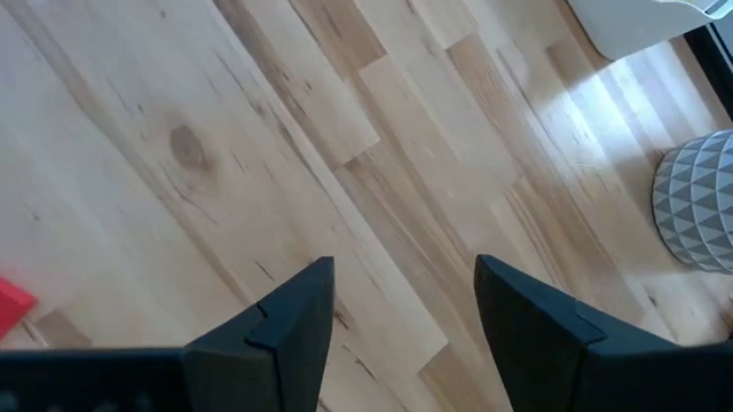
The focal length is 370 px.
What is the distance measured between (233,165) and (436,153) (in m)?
0.14

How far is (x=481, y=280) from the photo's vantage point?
0.331 feet

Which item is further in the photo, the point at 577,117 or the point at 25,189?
the point at 577,117

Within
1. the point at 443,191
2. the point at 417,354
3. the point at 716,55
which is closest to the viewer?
the point at 417,354

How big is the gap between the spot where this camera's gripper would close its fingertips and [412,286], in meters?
0.16

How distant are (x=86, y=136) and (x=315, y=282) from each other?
199 mm

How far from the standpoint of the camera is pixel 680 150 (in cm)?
34.8

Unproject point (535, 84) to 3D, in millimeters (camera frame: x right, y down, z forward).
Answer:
(140, -107, 321)

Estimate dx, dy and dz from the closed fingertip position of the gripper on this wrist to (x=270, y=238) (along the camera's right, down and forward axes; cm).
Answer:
(-7.5, 0.1, 12.5)

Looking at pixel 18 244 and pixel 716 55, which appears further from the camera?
pixel 716 55

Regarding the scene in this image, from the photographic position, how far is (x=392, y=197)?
0.26m

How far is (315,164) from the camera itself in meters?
0.25

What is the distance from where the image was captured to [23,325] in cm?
18.8

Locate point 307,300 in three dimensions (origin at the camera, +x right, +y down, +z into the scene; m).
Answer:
(-0.014, 0.019, 0.077)

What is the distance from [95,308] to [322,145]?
0.16 meters

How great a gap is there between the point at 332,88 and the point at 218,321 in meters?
0.17

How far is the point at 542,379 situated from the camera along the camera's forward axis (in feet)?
0.23

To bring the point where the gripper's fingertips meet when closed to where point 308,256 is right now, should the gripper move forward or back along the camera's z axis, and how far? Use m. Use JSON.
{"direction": "forward", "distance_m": 0.131}

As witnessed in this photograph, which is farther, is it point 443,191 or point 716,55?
point 716,55

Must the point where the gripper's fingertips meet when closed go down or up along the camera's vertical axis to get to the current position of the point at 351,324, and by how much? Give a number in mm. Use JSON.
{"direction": "down", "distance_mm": 59}

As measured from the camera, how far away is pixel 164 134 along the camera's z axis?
220mm

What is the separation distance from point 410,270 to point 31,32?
26.4 cm

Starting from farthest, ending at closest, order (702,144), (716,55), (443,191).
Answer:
(716,55)
(702,144)
(443,191)

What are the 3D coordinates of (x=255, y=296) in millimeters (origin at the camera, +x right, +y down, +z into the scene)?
(-72, 55, 227)

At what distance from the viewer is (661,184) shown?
0.34 metres

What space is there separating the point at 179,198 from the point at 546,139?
0.942 ft

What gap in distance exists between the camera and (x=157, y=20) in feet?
0.74
